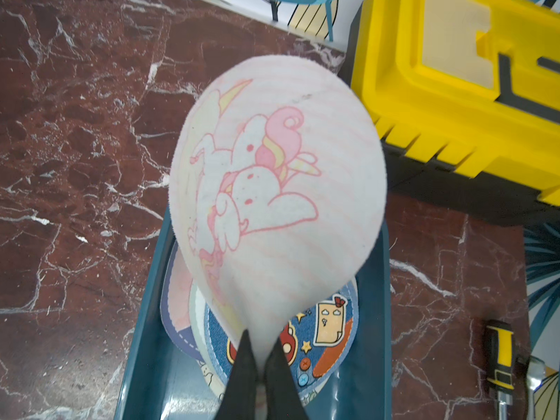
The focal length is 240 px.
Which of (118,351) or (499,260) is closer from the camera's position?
(118,351)

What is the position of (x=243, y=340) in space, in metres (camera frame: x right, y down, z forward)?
(-0.014, 0.045, 0.088)

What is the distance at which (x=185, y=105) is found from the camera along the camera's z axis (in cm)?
34.0

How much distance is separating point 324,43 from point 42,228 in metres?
0.50

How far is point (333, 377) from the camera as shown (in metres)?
0.30

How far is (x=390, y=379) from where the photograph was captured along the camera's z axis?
0.25m

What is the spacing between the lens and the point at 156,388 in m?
0.25

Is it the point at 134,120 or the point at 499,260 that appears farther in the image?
the point at 499,260

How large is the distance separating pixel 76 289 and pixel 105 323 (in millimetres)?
51

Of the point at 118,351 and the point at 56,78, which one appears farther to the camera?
the point at 56,78

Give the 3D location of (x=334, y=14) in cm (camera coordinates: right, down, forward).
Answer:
(9.3, -32.0, 42.0)

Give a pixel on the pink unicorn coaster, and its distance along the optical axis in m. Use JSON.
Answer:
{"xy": [278, 189], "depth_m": 0.103}

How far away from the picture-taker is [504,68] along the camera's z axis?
0.23 m

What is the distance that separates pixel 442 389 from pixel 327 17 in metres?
0.56

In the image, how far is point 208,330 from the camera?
253 millimetres

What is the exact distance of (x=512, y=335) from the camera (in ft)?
1.14

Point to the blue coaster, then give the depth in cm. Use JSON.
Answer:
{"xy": [328, 327], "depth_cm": 29.0}

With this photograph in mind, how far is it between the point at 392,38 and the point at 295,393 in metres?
0.26

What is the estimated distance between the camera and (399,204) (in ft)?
1.27
